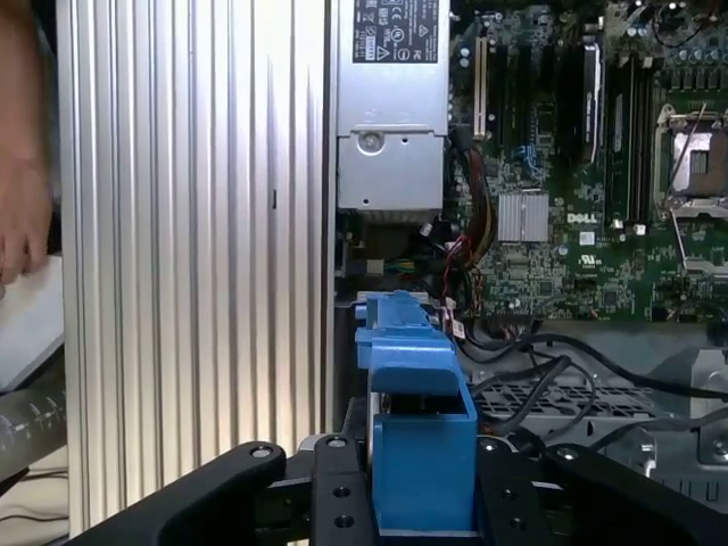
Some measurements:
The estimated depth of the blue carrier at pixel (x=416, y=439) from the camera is 0.10 meters.
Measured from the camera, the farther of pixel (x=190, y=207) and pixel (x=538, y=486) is pixel (x=190, y=207).
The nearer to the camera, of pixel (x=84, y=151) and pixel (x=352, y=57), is pixel (x=352, y=57).
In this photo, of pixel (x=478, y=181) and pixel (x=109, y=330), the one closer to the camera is pixel (x=478, y=181).
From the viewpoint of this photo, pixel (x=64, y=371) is 0.48 meters away.
